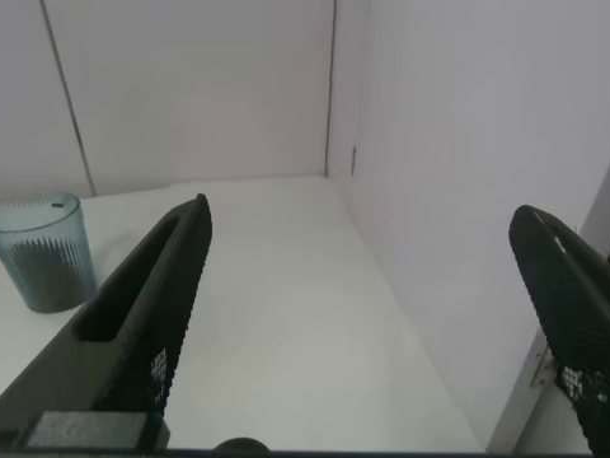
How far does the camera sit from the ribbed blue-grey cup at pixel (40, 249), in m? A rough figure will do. 0.43
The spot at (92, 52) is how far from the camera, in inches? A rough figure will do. 24
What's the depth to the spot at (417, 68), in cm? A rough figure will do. 41
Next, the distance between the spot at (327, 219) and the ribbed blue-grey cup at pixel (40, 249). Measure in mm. 368
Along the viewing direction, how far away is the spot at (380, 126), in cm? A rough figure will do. 51
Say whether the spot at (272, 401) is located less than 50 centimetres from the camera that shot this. Yes
